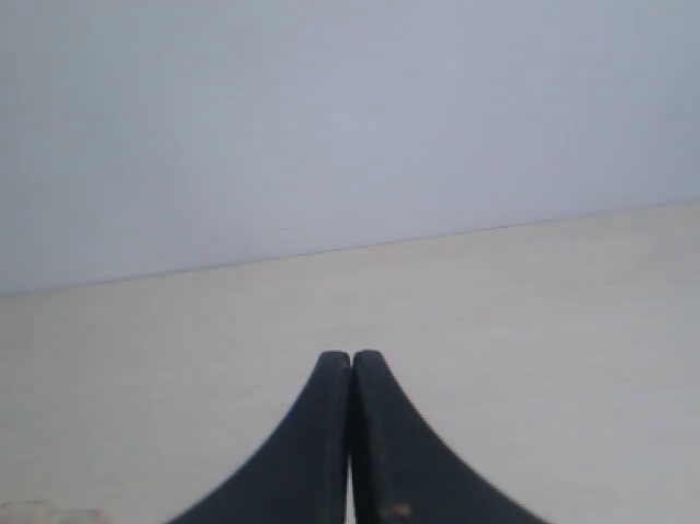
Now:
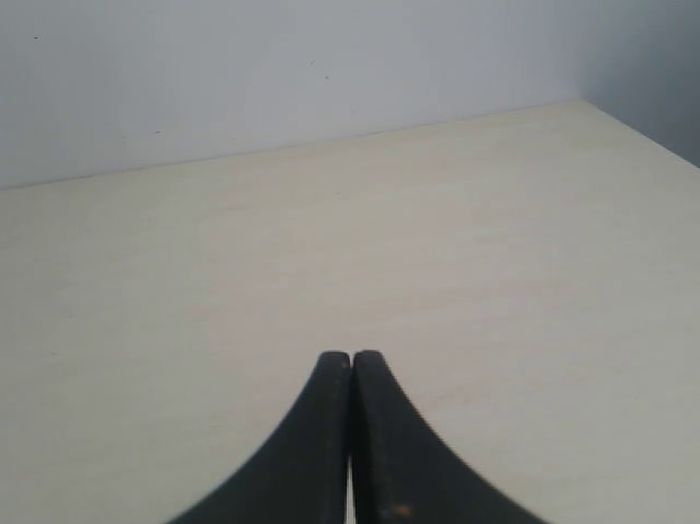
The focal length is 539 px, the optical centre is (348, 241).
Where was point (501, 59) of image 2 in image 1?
[638, 169]
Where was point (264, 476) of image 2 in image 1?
on the gripper
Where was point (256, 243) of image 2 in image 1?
hidden
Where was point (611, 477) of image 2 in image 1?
out of view
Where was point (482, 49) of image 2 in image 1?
[616, 161]
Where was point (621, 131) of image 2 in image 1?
out of view
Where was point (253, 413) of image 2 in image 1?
out of view
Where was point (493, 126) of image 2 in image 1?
[624, 236]
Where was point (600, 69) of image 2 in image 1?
out of view
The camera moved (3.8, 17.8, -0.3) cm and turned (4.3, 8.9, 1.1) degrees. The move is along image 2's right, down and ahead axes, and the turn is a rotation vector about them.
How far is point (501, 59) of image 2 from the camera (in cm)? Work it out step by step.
Match in image 1: (638, 169)
Lens distortion: small
Without the rotation = (638, 169) rotated by (-4.3, -8.9, -1.1) degrees = (535, 209)
Shift in y = 209 - 59 = 150 px
Pixels from centre = 209 - 241 = -32 px
Depth = (focal length * move down - pixels from centre * move ahead) / shift = (539 * 17.8 - (-32) * (-0.3)) / 150 = (9594.2 - 9.6) / 150 = 9584.6 / 150 = 63.9 cm
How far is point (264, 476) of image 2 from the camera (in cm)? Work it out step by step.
Match in image 1: it moves with the camera, so can't triangulate
Estimated depth: about 7.1 cm
